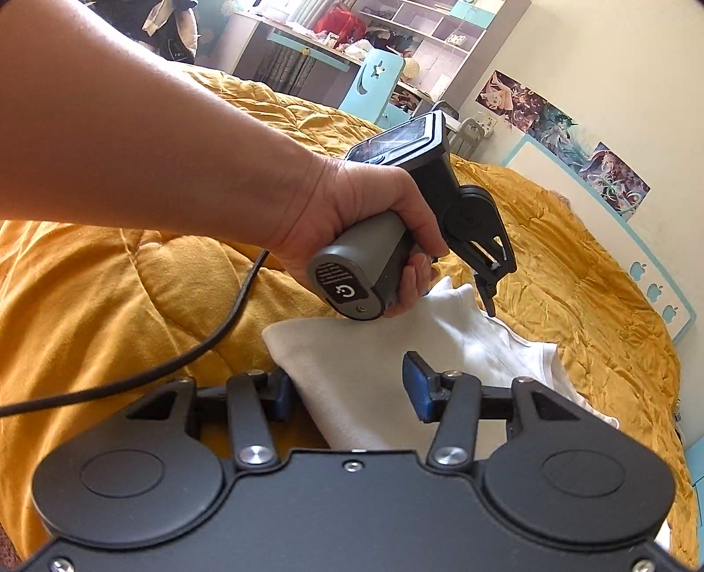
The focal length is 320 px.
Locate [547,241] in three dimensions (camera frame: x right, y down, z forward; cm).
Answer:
(88.3, -20.8, 130.5)

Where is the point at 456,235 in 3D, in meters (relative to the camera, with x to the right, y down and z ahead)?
(0.082, -0.042, 0.253)

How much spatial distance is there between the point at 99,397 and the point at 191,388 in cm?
6.7

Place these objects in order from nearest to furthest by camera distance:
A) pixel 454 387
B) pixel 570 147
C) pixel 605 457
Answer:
pixel 605 457
pixel 454 387
pixel 570 147

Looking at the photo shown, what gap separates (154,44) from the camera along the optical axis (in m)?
1.076

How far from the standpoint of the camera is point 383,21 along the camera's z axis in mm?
2023

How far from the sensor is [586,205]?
1.525 m

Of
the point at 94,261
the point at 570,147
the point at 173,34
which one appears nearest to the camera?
the point at 94,261

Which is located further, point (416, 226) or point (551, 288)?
point (551, 288)

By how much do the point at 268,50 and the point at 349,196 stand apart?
2.378 m

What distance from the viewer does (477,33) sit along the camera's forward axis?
1517mm

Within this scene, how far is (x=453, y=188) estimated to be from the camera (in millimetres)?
222

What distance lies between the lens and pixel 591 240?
134.7cm

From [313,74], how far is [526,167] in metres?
1.807

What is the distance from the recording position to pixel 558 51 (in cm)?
139.1

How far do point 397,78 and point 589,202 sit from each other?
1324 mm

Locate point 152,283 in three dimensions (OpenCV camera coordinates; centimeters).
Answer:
(-11.2, -0.2, 15.7)

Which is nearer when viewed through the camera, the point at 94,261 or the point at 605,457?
the point at 605,457

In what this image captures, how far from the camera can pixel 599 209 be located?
147.6cm

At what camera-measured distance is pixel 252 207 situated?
0.434ft

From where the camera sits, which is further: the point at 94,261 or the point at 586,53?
the point at 586,53

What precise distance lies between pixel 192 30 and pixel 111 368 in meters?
1.959

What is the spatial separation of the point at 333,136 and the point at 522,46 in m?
2.030
